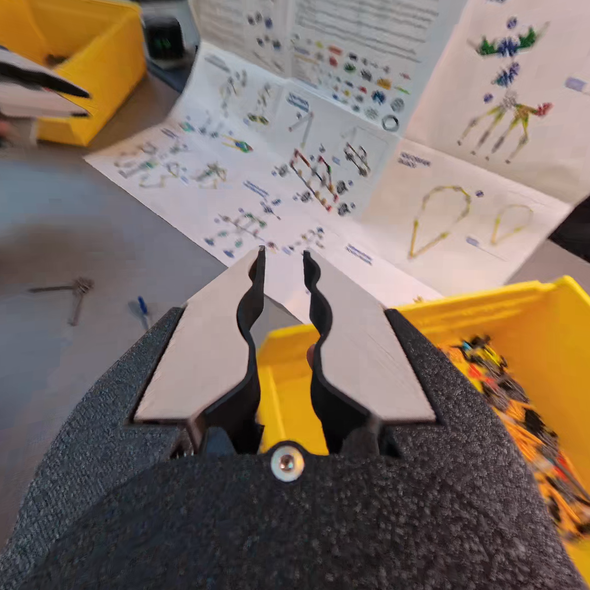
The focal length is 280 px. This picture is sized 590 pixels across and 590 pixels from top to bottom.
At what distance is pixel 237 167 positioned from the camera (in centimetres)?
43.2

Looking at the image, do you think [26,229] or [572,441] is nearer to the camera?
[572,441]

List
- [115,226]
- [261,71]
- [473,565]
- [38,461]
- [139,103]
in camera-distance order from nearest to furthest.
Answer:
[473,565], [38,461], [115,226], [261,71], [139,103]

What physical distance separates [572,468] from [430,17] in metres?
0.435

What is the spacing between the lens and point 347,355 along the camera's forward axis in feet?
0.262

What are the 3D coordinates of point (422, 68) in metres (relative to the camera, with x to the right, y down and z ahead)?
(0.125, -0.224, 0.270)

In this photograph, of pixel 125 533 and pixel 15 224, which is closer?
pixel 125 533

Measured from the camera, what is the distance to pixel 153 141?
1.441 ft

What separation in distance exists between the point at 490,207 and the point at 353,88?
8.13 inches

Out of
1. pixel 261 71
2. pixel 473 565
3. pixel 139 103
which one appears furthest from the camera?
pixel 139 103

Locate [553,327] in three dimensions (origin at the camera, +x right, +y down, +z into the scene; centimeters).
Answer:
(24.7, 2.9, 28.0)

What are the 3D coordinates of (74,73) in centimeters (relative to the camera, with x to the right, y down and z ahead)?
(-29.1, -29.4, 35.0)

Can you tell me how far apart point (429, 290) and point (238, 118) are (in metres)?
0.383

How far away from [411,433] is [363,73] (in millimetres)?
370

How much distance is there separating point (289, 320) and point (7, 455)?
26.1 cm

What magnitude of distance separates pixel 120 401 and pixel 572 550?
36.7 centimetres

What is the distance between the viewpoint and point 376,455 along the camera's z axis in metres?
0.060

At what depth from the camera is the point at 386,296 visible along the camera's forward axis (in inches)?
13.79

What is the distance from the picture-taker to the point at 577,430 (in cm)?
27.4

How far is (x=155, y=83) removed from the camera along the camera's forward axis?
0.527 m

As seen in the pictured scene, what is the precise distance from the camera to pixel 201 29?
0.407 metres

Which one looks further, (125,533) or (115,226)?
(115,226)

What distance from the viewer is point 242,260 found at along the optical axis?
12.1 cm
